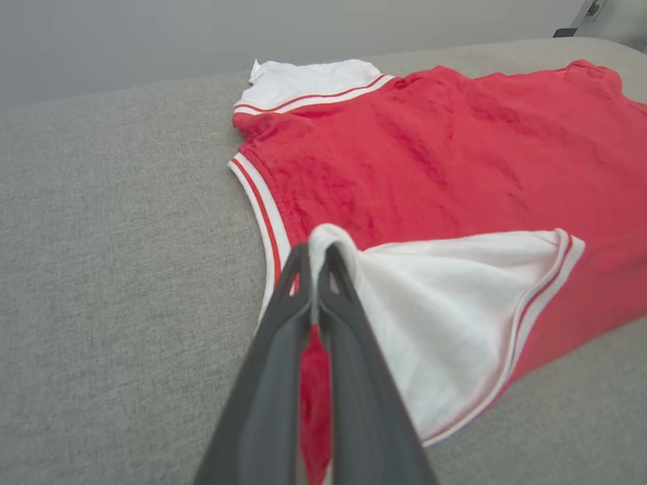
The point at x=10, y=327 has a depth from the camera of one hundred fifty-eight millimetres.
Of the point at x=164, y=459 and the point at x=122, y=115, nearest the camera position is the point at x=164, y=459.
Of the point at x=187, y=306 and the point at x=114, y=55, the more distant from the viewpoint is the point at x=114, y=55.
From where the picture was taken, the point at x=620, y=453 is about one hundred sixty-six millimetres away.
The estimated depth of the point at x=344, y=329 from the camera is seventy-four millimetres.
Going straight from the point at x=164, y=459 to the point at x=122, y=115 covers two hundred seventy-one millimetres.
